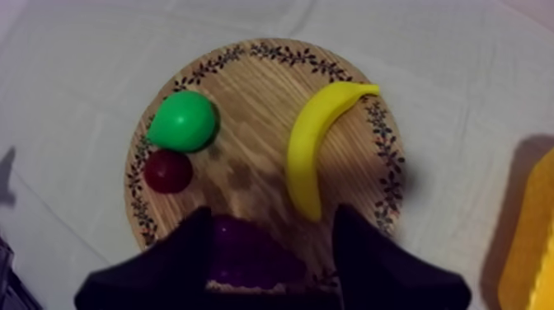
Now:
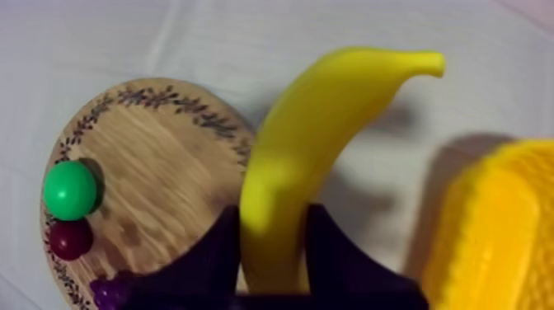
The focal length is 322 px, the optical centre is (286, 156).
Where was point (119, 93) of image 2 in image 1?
[253, 46]
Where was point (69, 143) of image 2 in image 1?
[186, 82]
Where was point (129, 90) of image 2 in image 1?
[264, 45]
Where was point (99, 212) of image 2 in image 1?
[206, 152]
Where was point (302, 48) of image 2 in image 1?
[421, 43]
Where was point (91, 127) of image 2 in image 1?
[215, 71]
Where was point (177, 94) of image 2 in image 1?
[314, 56]
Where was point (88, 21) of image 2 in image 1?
out of view
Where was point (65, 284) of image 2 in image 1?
[140, 223]
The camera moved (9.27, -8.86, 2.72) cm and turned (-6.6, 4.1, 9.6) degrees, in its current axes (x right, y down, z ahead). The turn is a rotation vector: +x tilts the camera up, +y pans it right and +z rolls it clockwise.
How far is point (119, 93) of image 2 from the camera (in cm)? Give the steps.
Match in image 1: (253, 46)
Lens distortion: too large to triangulate
Depth by eye ≈ 30.7 cm
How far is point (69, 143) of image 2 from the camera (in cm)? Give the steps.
Match in image 1: (186, 82)
Lens distortion: too large to triangulate
Depth by eye ≈ 31.3 cm
